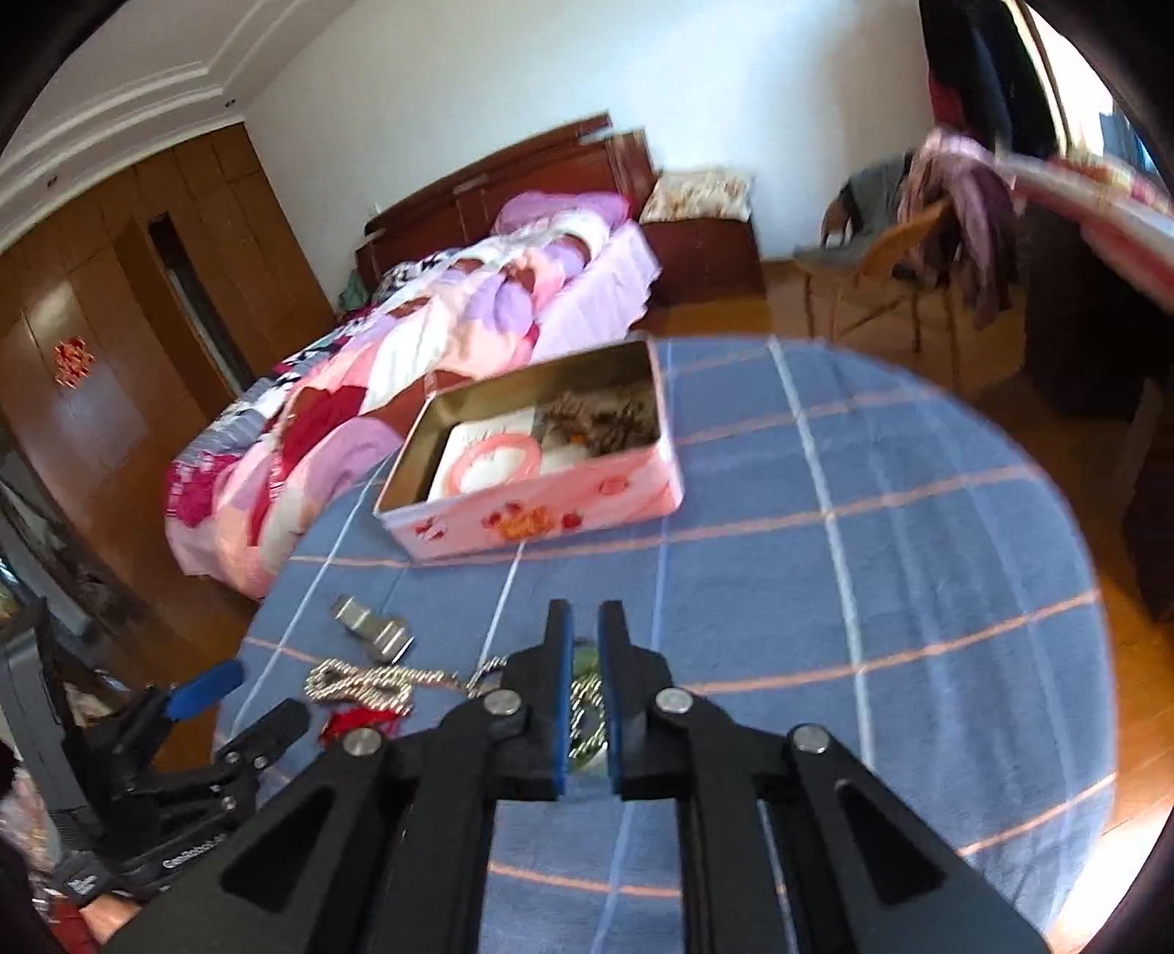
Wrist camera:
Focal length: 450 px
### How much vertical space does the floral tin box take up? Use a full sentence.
As it sits, the floral tin box is 4.6 cm tall.

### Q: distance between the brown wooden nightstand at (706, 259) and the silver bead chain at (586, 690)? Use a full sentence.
The 3D distance between the brown wooden nightstand at (706, 259) and the silver bead chain at (586, 690) comes to 211.3 cm.

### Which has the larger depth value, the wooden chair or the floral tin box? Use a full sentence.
Between the wooden chair and the floral tin box, the one lying at greater depth is the wooden chair.

